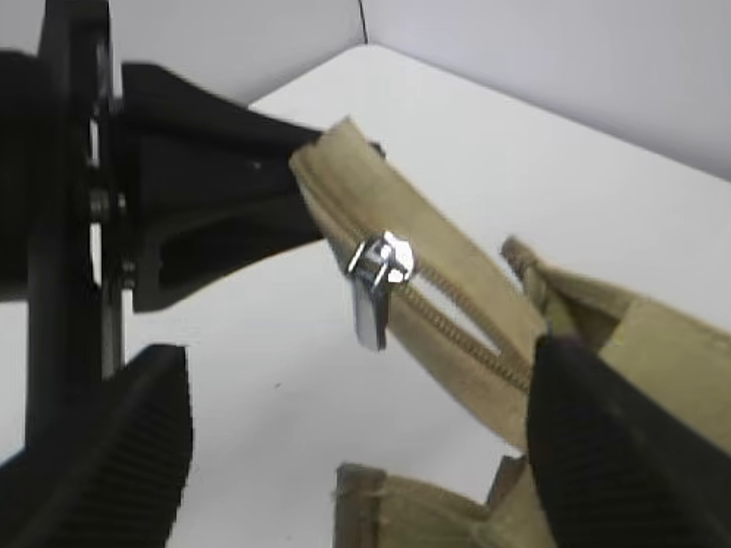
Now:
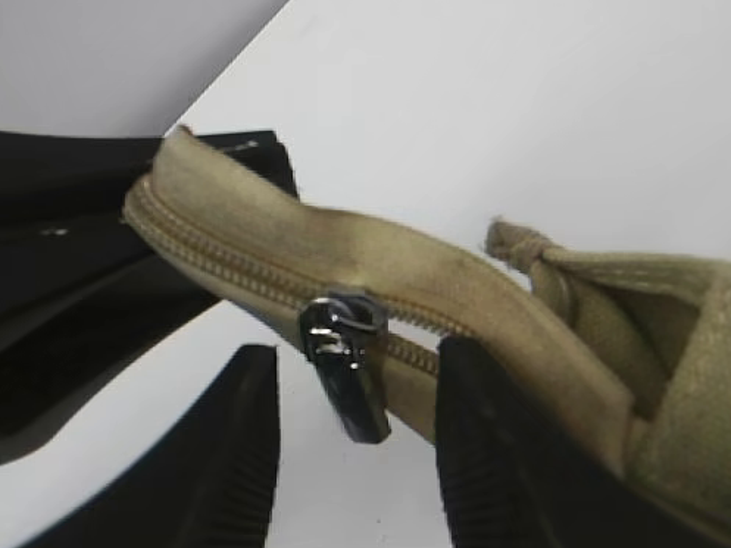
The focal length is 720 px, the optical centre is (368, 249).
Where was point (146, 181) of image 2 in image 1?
[311, 147]
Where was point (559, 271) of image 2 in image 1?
[542, 277]
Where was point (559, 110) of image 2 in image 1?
[497, 233]
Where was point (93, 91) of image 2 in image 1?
hidden
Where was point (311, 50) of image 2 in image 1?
hidden
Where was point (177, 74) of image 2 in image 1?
hidden
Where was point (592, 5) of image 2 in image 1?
[536, 162]
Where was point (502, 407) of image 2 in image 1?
on the gripper
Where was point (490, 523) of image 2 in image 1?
on the gripper
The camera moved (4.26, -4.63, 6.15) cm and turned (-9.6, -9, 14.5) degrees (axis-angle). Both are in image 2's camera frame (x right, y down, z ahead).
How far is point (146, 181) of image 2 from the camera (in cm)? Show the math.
In image 1: (311, 147)
Lens distortion: small
With the camera's turn undone = (311, 147) rotated by (9.6, 9, -14.5) degrees = (383, 25)
Disparity in x = 383 - 146 = 237 px
Pixels from centre = 383 - 368 = 15 px
Depth = (focal length * move right - pixels from centre * move ahead) / disparity = (720 * 4.26 - 15 * 6.15) / 237 = (3067.2 - 92.25) / 237 = 2974.95 / 237 = 12.6 cm
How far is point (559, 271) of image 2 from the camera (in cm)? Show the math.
In image 1: (542, 277)
Lens distortion: small
With the camera's turn undone = (542, 277) rotated by (9.6, 9, -14.5) degrees = (656, 93)
Disparity in y = 93 - 271 = -178 px
Pixels from centre = 93 - 249 = -156 px
Depth = (focal length * move down - pixels from centre * move ahead) / disparity = (720 * (-4.63) - (-156) * 6.15) / (-178) = (-3333.6 - (-959.4)) / (-178) = -2374.2 / (-178) = 13.3 cm
